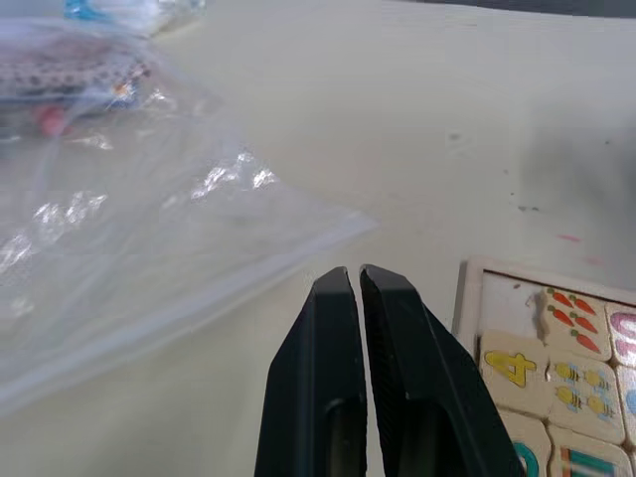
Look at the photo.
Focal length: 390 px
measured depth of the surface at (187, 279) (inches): 8.1
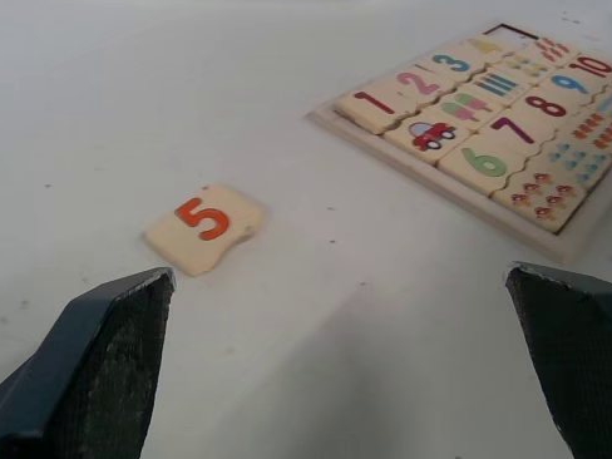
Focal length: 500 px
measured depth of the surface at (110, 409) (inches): 2.7
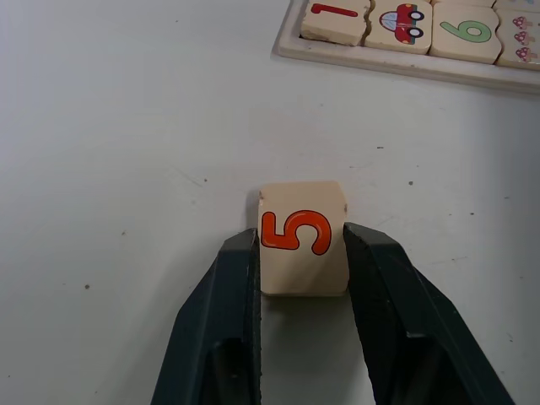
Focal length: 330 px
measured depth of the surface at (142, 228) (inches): 4.2
